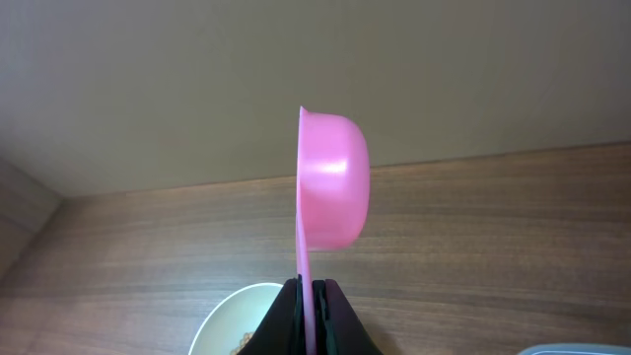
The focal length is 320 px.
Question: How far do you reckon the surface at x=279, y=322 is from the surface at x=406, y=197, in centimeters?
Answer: 47.1 cm.

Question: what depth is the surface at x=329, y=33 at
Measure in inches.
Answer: 15.2 in.

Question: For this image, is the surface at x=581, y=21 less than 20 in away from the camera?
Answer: Yes.

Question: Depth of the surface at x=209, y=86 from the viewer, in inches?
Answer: 19.0 in.

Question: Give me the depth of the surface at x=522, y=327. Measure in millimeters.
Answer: 355 mm.

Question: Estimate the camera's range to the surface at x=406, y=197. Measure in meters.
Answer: 0.510 m.

